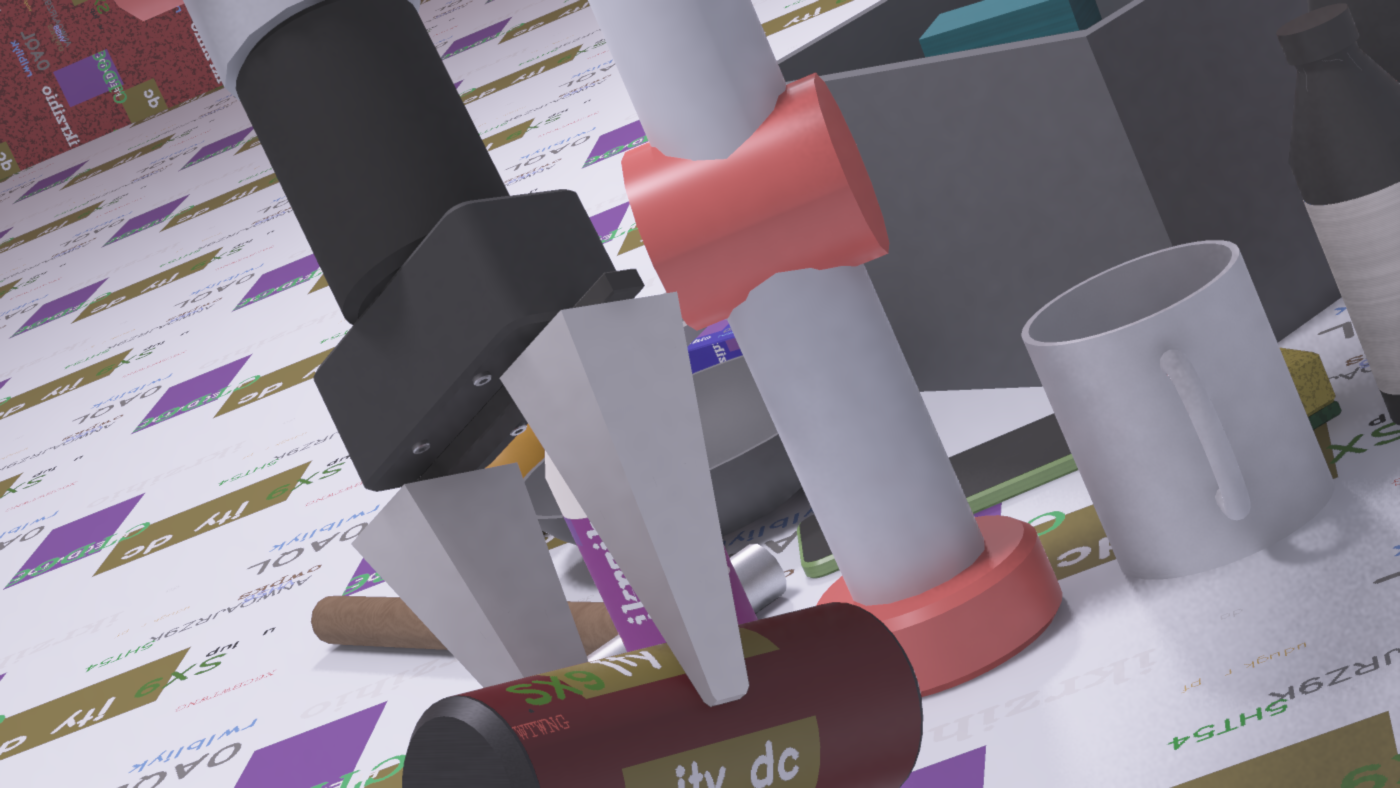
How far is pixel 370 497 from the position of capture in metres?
2.033

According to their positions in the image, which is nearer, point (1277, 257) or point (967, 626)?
point (967, 626)

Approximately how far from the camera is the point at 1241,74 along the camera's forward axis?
1571mm

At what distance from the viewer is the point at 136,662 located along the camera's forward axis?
1.908m

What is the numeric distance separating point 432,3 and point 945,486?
2.957m

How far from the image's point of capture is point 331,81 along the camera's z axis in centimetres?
90.1

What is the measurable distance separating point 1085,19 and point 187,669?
1.921 ft

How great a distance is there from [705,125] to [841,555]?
183 mm

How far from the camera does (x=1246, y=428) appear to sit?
1.337 meters

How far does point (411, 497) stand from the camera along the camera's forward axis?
0.902 m

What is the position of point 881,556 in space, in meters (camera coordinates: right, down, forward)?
(0.071, 0.064, 1.354)

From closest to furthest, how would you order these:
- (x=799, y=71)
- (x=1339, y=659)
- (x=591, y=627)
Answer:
(x=1339, y=659) < (x=591, y=627) < (x=799, y=71)

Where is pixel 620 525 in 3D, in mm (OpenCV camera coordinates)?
(-19, 32, 849)

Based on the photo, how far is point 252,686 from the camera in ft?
5.795

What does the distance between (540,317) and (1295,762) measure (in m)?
0.401

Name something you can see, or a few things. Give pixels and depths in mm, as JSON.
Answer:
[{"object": "bottle", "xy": [1351, 176], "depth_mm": 1364}]

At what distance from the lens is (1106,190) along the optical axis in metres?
1.561
